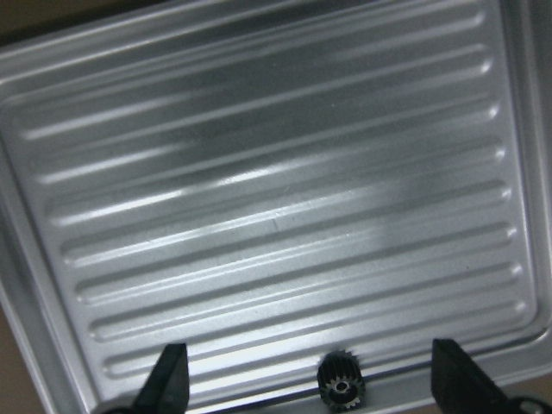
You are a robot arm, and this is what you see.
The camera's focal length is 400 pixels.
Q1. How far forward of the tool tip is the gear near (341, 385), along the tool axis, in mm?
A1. Roughly 35mm.

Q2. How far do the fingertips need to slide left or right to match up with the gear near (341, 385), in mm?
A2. Something like 20mm right.

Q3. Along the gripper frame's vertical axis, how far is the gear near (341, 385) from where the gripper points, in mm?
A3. Move 35mm down.

